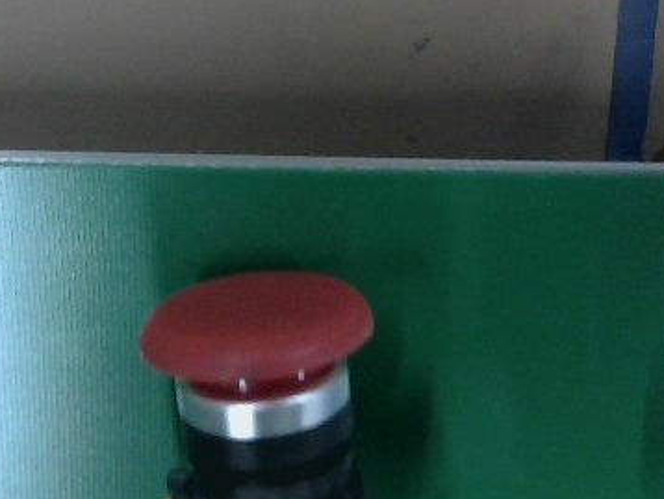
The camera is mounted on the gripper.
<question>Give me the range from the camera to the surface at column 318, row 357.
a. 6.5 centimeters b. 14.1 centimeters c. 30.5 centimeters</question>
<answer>b. 14.1 centimeters</answer>
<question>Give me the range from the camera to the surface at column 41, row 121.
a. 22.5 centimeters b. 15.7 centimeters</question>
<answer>a. 22.5 centimeters</answer>
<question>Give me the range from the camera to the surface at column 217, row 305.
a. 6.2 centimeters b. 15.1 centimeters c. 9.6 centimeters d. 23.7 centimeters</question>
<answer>b. 15.1 centimeters</answer>
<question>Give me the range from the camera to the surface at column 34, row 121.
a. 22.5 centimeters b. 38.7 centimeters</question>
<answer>a. 22.5 centimeters</answer>
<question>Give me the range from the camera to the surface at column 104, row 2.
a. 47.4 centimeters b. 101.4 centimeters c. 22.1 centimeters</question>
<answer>c. 22.1 centimeters</answer>
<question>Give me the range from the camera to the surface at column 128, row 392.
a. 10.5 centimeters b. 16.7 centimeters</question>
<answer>b. 16.7 centimeters</answer>
